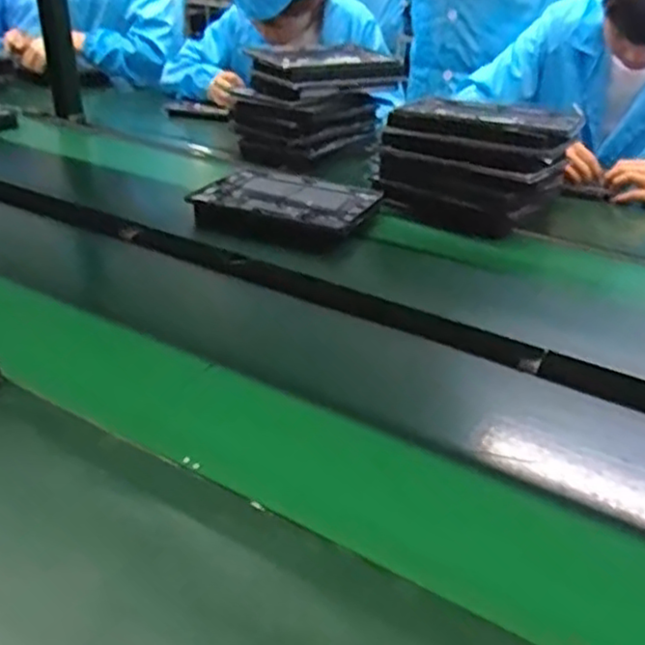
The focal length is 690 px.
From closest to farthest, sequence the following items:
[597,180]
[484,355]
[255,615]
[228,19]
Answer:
[255,615]
[484,355]
[597,180]
[228,19]

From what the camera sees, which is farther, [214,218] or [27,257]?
[27,257]

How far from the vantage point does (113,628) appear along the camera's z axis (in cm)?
44.8

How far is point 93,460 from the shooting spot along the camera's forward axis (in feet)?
1.817

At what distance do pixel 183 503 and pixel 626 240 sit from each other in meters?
0.935

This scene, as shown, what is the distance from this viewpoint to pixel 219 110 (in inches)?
60.40

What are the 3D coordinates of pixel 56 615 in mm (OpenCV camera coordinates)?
(-175, 193, 455)

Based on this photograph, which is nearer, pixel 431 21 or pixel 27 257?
pixel 27 257

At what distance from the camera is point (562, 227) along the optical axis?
1180 mm

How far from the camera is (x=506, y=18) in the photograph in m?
1.480

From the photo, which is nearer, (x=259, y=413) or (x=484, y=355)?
(x=259, y=413)

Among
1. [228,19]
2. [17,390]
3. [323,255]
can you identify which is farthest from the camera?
[228,19]

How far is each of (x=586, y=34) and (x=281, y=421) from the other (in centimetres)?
98.0

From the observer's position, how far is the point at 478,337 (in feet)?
2.461

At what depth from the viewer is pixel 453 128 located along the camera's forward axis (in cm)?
98.6

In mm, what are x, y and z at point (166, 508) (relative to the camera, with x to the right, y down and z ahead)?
(-119, 142, 527)

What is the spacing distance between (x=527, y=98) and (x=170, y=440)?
3.194 ft

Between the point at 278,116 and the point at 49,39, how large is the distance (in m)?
0.526

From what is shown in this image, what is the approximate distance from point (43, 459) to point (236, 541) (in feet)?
0.567

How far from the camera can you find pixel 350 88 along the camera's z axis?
48.16 inches

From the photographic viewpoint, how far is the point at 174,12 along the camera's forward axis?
1674 millimetres

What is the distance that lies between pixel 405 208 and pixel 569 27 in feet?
1.740

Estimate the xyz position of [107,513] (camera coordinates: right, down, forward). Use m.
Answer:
(-0.160, 0.142, 0.516)
